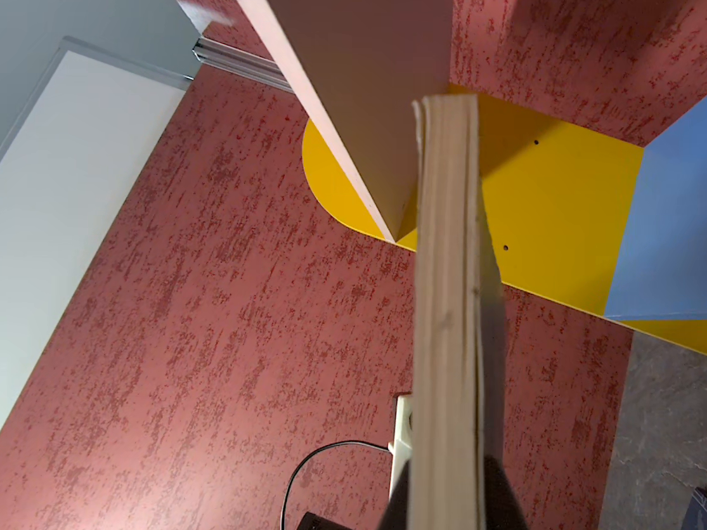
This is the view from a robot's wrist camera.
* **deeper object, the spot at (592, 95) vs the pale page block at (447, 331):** spot at (592, 95)
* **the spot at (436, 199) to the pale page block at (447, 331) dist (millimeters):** 22
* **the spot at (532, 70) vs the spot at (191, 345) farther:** spot at (191, 345)
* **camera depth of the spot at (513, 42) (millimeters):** 539
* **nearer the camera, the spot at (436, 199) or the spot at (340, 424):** spot at (436, 199)
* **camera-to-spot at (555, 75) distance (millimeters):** 558
